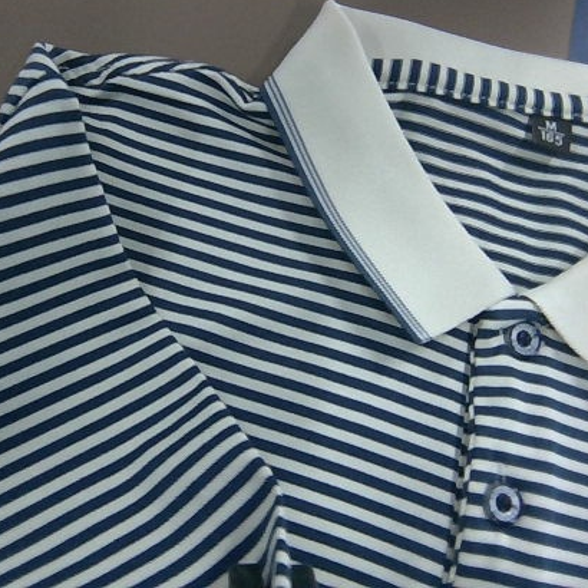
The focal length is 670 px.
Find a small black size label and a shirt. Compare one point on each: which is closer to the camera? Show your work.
Small black size label: pixel (551, 135), depth ≈ 23.6 cm
Shirt: pixel (337, 321), depth ≈ 20.9 cm
Compare the depths: 20.9 < 23.6
Answer: shirt
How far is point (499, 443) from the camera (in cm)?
19.8
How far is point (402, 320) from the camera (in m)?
0.202
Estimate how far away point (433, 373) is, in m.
0.207
